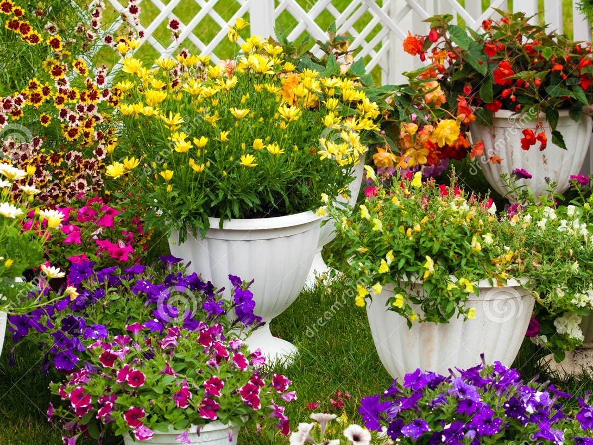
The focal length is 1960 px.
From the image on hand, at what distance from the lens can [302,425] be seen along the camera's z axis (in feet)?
14.2

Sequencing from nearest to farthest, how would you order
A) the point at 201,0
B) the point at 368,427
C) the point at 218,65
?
the point at 368,427
the point at 218,65
the point at 201,0

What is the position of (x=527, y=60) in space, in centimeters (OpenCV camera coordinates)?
(91, -64, 779)

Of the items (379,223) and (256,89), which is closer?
(379,223)

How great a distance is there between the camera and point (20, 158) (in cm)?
626

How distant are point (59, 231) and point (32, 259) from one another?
1218 millimetres

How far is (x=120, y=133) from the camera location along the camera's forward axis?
22.0 feet

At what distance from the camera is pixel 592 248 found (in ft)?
17.5

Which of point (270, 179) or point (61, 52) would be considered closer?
point (270, 179)

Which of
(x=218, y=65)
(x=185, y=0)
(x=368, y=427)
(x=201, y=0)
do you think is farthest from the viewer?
(x=185, y=0)

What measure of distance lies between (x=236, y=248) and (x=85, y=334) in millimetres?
863

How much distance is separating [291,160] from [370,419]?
1.25 metres

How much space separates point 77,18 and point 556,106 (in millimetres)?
1891

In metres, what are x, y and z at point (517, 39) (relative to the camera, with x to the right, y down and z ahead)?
(0.88, -0.72, 7.82)

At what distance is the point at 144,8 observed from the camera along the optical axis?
1562cm

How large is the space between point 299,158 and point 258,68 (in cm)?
47

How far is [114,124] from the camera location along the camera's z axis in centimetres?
695

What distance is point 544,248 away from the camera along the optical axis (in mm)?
5354

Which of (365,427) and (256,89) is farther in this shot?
(256,89)

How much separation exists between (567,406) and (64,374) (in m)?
1.47

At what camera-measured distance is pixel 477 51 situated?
781cm

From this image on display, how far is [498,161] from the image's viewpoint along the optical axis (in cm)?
769

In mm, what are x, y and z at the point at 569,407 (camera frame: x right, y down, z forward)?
(779, 527, 5622)
